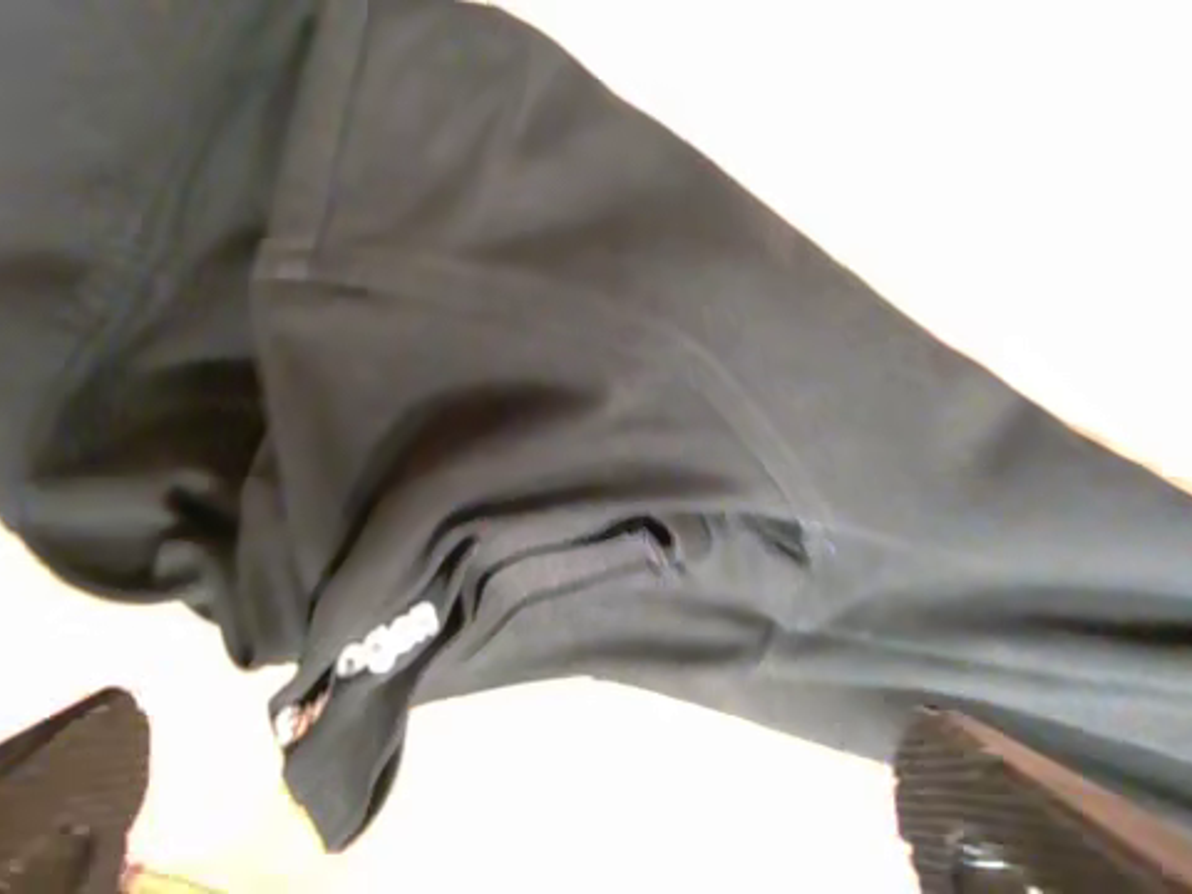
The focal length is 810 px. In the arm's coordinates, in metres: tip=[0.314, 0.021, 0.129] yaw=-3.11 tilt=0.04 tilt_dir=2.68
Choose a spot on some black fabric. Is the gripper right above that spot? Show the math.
Black fabric: pixel (535, 351)
Going straight down, the gripper lands at: (511, 363)
Error right in the image ≈ 0.006 m
Error up in the image ≈ 0.003 m
Image right, in the arm's axes = (cos(yaw), sin(yaw)) = (cos(-3.11), sin(-3.11)) = (-1.000, -0.032)
Image up, in the arm's axes = (-sin(yaw), cos(yaw)) = (0.032, -1.000)
Move = error right × image right + error up × image up = 0.006 × (-1.000, -0.032) + 0.003 × (0.032, -1.000) = (-0.006, -0.003) m
Goal = tip + move = (0.314, 0.021) + (-0.006, -0.003) = (0.308, 0.018) m
Distance to move = √((-0.006)² + (-0.003)²) = 0.007 m
Lined up (within 0.02 m)? 0.007 < 0.02, so yes
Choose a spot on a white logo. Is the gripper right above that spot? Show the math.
White logo: pixel (408, 632)
Going straight down, the gripper lands at: (511, 363)
Error right in the image ≈ -0.026 m
Error up in the image ≈ -0.062 m
Image right, in the arm's axes = (cos(yaw), sin(yaw)) = (cos(-3.11), sin(-3.11)) = (-1.000, -0.032)
Image up, in the arm's axes = (-sin(yaw), cos(yaw)) = (0.032, -1.000)
Move = error right × image right + error up × image up = -0.026 × (-1.000, -0.032) + (-0.062) × (0.032, -1.000) = (0.024, 0.063) m
Goal = tip + move = (0.314, 0.021) + (0.024, 0.063) = (0.338, 0.084) m
Distance to move = √(0.024² + 0.063²) = 0.067 m
Lined up (within 0.02 m)? 0.067 ≥ 0.02, so no
